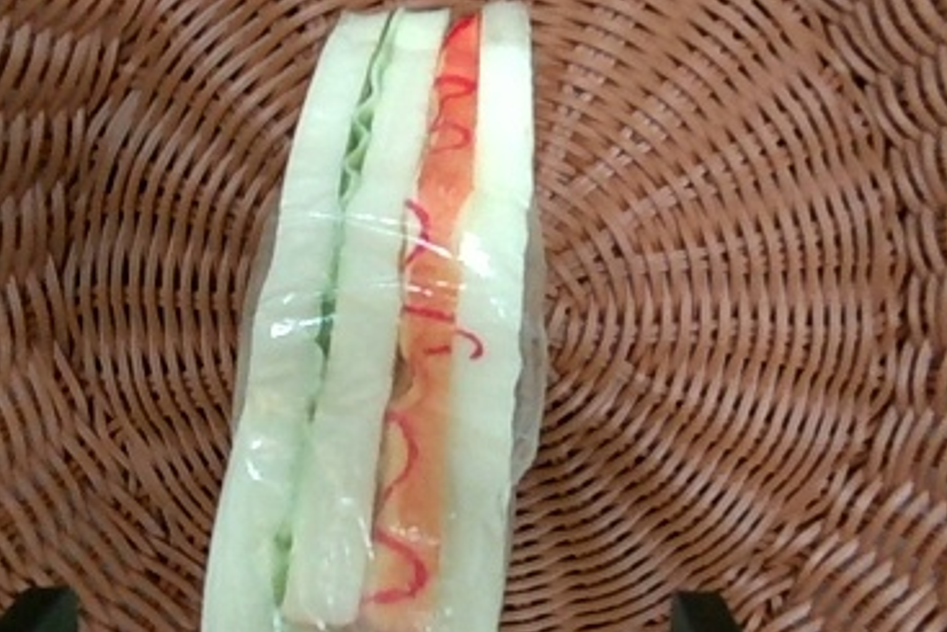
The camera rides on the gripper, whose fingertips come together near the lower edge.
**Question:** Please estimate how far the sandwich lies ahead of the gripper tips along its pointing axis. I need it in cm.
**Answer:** 1.6 centimeters or so.

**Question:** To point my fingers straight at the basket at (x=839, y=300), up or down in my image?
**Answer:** I'd say up.

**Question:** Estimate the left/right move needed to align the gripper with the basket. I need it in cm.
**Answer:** From here, 11.2 centimeters to the right.

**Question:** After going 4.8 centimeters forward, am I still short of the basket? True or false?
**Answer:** true

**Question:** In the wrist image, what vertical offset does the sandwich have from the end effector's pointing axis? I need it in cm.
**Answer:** I'd say 3.0 centimeters up.

